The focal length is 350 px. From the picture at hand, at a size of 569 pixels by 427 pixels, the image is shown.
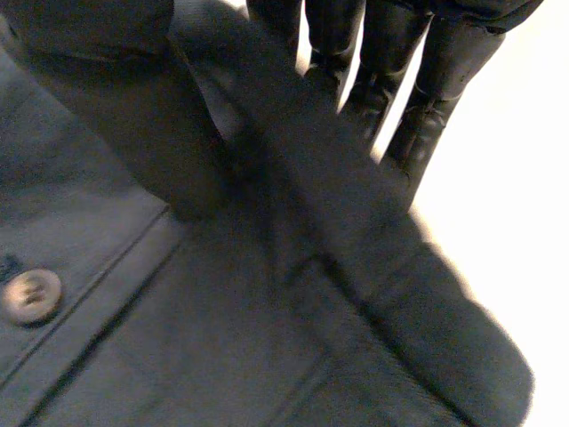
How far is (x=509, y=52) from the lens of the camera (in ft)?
1.572

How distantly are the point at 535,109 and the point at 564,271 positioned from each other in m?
0.219

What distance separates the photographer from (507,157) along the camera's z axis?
1.616 ft

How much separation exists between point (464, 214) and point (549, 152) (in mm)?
136

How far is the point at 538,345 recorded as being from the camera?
0.478 metres

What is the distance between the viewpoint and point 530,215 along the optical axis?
479mm

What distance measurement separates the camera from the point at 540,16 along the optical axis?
453 mm

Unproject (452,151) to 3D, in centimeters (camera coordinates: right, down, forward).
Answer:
(26.5, -9.2, 54.2)

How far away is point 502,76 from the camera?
1.599ft

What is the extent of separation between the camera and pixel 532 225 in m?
0.478

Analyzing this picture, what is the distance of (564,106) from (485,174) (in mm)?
122

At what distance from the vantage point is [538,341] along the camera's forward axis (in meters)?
0.480

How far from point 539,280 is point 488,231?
0.294 ft

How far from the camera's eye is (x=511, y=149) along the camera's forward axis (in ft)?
1.599

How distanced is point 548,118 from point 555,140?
2.9 centimetres

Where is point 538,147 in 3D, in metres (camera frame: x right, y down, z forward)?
(0.345, -0.085, 0.466)

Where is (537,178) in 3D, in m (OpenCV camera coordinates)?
(0.347, -0.044, 0.470)

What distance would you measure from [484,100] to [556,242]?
219 mm
